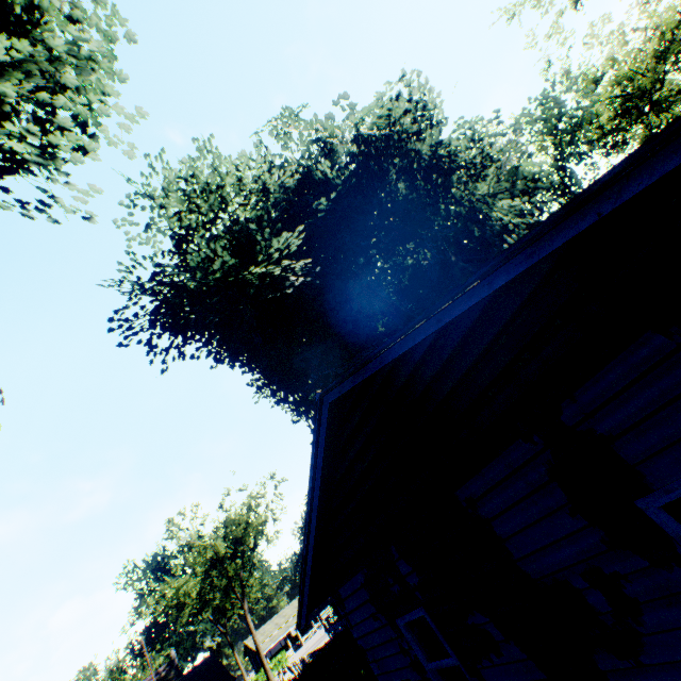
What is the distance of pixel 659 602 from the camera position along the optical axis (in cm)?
299

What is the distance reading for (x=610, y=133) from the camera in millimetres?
25969

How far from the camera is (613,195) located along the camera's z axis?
224cm

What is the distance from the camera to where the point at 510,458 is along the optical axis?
3.76 meters

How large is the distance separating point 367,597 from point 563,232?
721 cm

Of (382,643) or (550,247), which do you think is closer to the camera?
(550,247)

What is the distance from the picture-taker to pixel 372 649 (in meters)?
6.92

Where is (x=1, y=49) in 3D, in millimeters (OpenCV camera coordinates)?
(-5361, -4604, 5387)

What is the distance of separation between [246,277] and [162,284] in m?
5.27

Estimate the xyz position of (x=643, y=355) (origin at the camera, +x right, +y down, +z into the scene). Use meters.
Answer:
(2.41, 0.12, 2.71)

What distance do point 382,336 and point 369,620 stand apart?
16.0 meters

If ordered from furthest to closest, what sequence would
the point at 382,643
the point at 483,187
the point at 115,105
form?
the point at 483,187 > the point at 115,105 > the point at 382,643

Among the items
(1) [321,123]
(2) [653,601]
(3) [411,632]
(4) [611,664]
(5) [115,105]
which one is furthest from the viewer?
(1) [321,123]

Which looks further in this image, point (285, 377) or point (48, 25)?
point (285, 377)

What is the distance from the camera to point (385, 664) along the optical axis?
263 inches

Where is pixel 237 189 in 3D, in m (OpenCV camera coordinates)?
(-4.59, -6.73, 15.23)

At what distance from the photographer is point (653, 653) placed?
10.2 ft

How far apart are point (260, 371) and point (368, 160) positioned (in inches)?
610

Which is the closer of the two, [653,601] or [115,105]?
[653,601]

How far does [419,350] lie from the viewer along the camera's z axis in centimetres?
437

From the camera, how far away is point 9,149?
19.0 ft

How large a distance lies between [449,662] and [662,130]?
22.9ft

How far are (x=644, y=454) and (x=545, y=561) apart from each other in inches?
67.5
